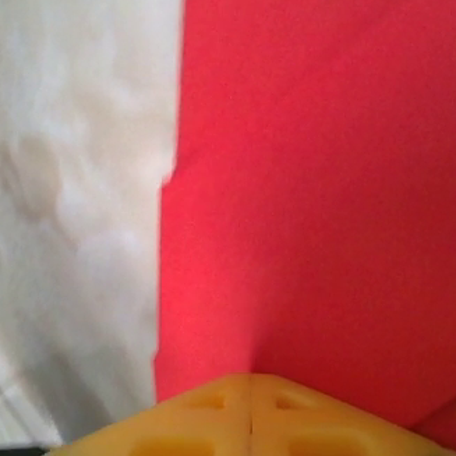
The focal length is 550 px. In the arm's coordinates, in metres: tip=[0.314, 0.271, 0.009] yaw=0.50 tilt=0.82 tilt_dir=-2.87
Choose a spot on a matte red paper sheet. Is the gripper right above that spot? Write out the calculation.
Matte red paper sheet: pixel (435, 177)
Where the gripper would land: (258, 399)
Offset right in the image: about 0.029 m
Offset up in the image: about 0.045 m
Image right, in the arm's axes = (cos(yaw), sin(yaw)) = (cos(0.50), sin(0.50)) = (0.878, 0.479)
Image up, in the arm's axes = (-sin(yaw), cos(yaw)) = (-0.479, 0.878)
Move = offset right * image right + offset up * image up = 0.029 * (0.878, 0.479) + 0.045 * (-0.479, 0.878) = (0.004, 0.053) m
Goal = tip + move = (0.314, 0.271) + (0.004, 0.053) = (0.318, 0.324) m
Distance to move = sqrt(0.004^2 + 0.053^2) = 0.053 m
Lined up (within 0.02 m)? 0.053 >= 0.02, so no
